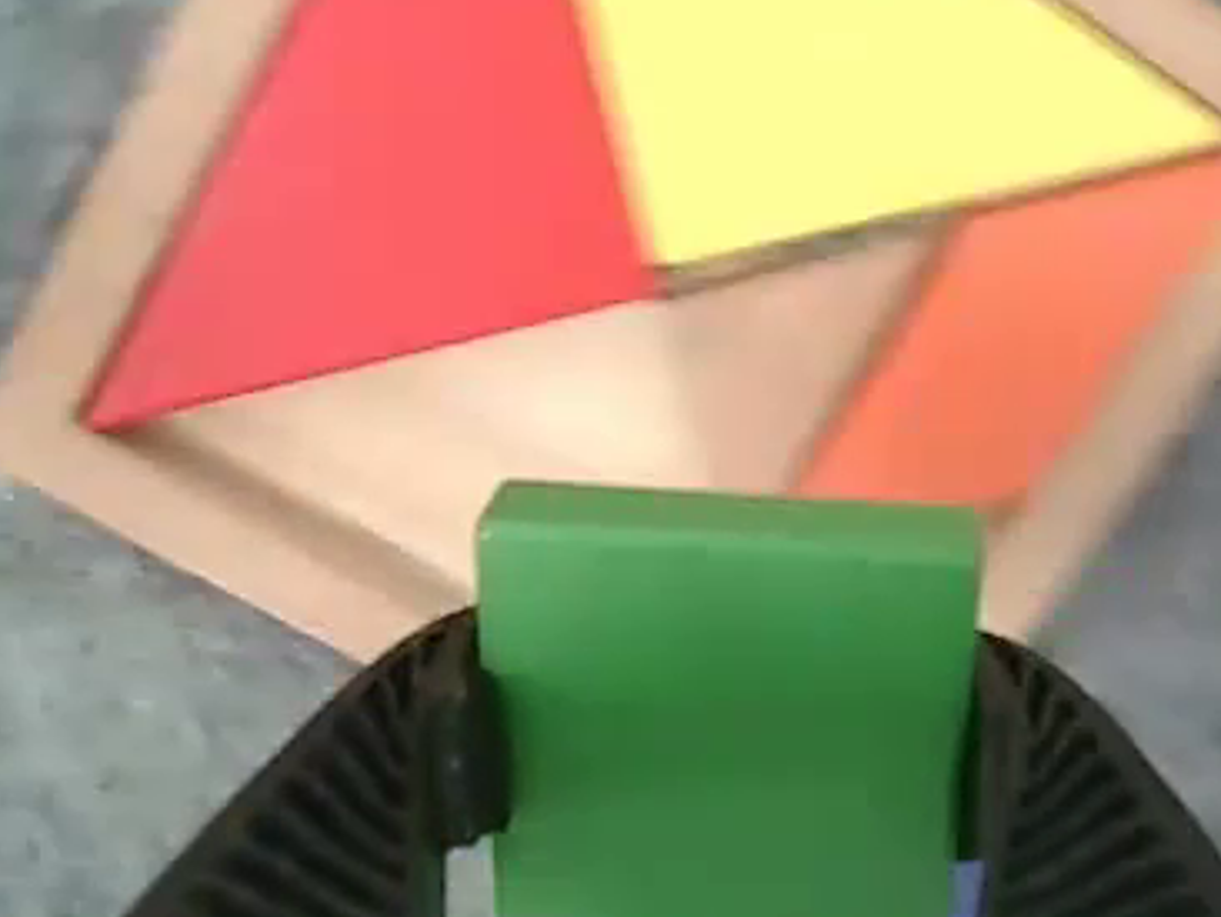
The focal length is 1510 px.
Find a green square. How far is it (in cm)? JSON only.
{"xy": [728, 668], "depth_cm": 11.9}
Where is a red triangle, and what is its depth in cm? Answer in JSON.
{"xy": [408, 191], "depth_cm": 17.8}
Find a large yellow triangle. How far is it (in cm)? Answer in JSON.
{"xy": [815, 65], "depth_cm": 17.7}
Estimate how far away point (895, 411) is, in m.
0.190
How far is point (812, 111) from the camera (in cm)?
17.9
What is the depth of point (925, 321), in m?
0.187
